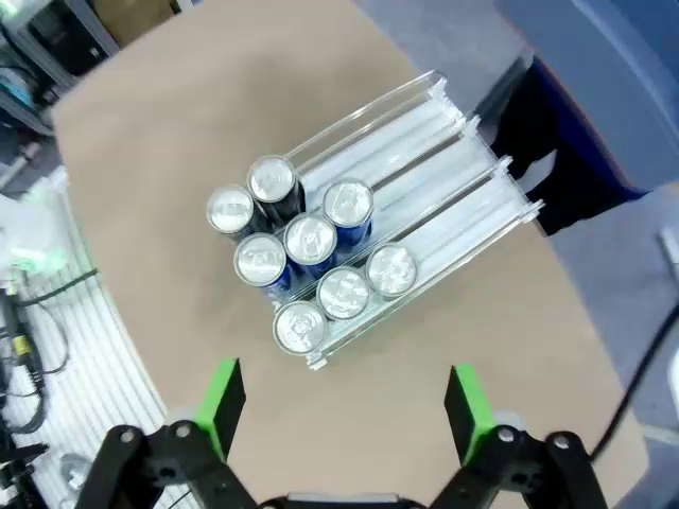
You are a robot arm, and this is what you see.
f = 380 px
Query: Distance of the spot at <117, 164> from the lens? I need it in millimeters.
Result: Approximately 542 mm.
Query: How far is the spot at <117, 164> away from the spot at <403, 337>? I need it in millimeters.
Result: I'd say 524 mm.
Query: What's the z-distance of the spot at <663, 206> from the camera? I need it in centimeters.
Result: That's 143.0 cm.
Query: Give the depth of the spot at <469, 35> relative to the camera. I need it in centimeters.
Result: Depth: 155.0 cm.
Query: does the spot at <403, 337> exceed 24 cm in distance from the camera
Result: Yes
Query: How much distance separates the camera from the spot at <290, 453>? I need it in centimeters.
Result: It's roughly 47.0 cm from the lens.
